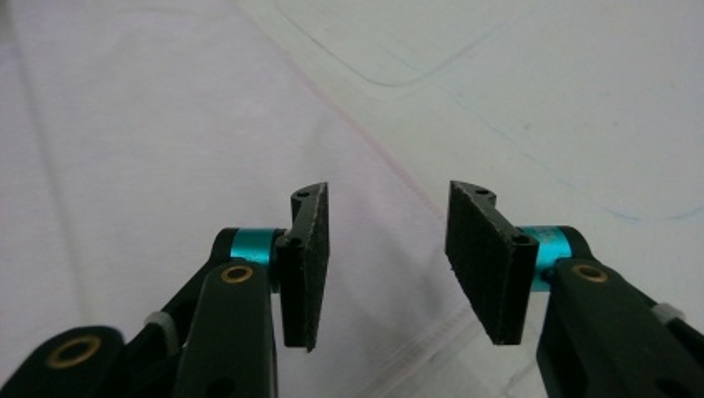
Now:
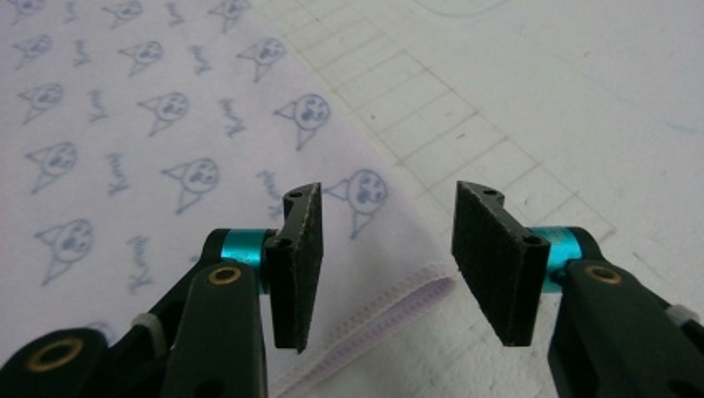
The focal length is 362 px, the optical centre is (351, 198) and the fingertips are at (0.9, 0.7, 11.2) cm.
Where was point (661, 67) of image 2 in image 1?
[605, 140]
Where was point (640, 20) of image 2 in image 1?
[583, 84]
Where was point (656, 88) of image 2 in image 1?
[599, 167]
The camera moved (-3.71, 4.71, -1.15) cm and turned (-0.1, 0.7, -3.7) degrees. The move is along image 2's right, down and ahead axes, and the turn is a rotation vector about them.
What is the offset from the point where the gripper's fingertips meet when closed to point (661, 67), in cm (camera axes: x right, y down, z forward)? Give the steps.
Match in image 1: (605, 140)
Lens distortion: small
With the camera's turn undone = (605, 140) rotated by (0.1, -0.7, 3.7) degrees = (602, 156)
Disparity in y = 156 − 67 = 89 px
Pixels from centre = 156 − 198 = -42 px
Depth = (focal length × move down − pixels from centre × move ahead) / disparity = (362 × 4.71 − (-42) × (-1.15)) / 89 = (1705.02 − 48.3) / 89 = 1656.72 / 89 = 18.6 cm
Right of the camera ≈ 16.1 cm
Down from the camera ≈ -6.9 cm
From the fingertips = (right, down, depth) − fingertips = (16.1, -6.9, 18.6) − (0.9, 0.7, 11.2) = (15.2, -7.6, 7.4) cm
Is that point where the fingertips would close? no
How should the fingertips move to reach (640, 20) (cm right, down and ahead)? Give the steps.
Match in image 1: (583, 84)
Lens distortion: small
With the camera's turn undone = (583, 84) rotated by (0.1, -0.7, 3.7) degrees = (584, 99)
Disparity in y = 99 − 20 = 79 px
Pixels from centre = 99 − 198 = -99 px
Depth = (focal length × move down − pixels from centre × move ahead) / disparity = (362 × 4.71 − (-99) × (-1.15)) / 79 = (1705.02 − 113.85) / 79 = 1591.17 / 79 = 20.1 cm
Right of the camera = (x − centre x) × depth / focal length = (640 − 351) × 20.1 / 362 = 16.0 cm
Down from the camera = (y − centre y) × depth / focal length = (20 − 198) × 20.1 / 362 = -9.9 cm
From the fingertips = (right, down, depth) − fingertips = (16.0, -9.9, 20.1) − (0.9, 0.7, 11.2) = (15.1, -10.6, 8.9) cm
Is that point where the fingertips would close? no
